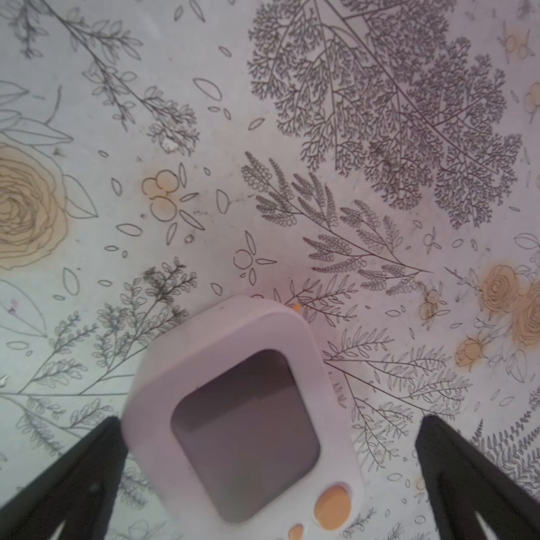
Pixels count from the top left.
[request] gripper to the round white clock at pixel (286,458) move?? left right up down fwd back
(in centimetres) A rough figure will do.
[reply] right: 1 / down: 2 / forward: 1
